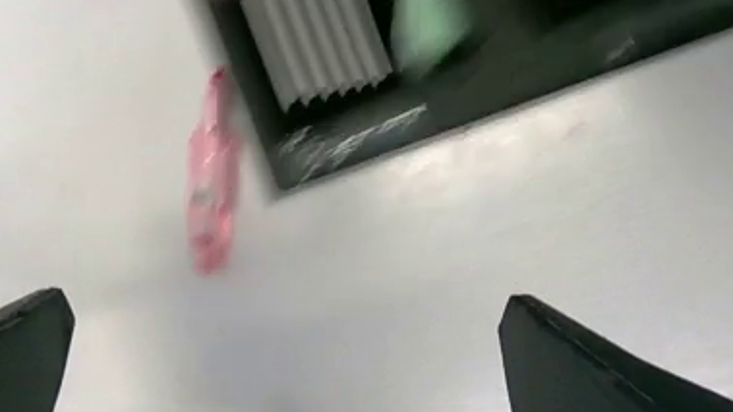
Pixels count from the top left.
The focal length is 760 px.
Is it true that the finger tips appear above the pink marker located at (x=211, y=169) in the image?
no

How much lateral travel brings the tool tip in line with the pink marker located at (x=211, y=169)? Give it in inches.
2.0 inches left

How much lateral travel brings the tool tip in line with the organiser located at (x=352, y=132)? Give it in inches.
0.7 inches right

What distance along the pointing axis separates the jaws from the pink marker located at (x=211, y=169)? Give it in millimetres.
206 millimetres

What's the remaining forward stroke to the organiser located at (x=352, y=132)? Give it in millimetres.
82 millimetres

